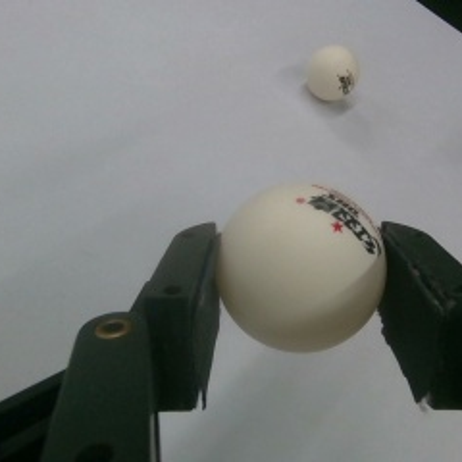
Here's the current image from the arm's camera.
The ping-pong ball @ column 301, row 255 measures 0.034 metres across.
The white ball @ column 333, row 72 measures 0.036 metres across.
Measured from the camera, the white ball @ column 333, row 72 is 0.297 metres away.
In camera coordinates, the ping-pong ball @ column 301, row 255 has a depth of 0.072 metres.
